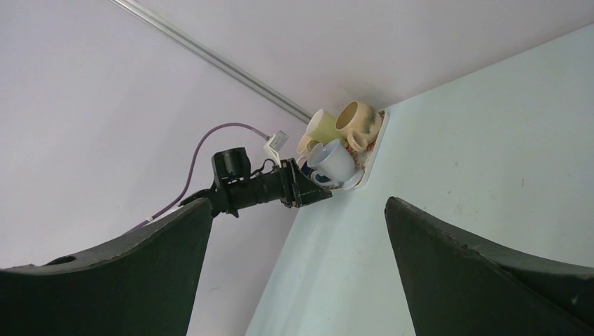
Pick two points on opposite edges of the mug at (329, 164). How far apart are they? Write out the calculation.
Real span ≈ 14.3 cm
Endpoints: (315, 145), (348, 189)
Span in pixels = √((348 − 315)² + (189 − 145)²) = 55 px
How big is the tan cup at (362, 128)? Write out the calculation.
Real span ≈ 10.9 cm
Endpoints: (343, 109), (374, 140)
Span in pixels = √((374 − 343)² + (140 − 109)²) = 44 px
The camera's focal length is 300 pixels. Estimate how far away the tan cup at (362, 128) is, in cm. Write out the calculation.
Distance from the camera = focal length × real span / span in pixels = 300 × 10.9 / 44 = 74.3 cm
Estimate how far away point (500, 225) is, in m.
0.369
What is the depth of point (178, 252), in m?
0.109
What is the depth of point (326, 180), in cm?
74.7
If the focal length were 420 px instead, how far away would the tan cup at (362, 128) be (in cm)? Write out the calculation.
Distance from the camera = focal length × real span / span in pixels = 420 × 10.9 / 44 = 104.0 cm
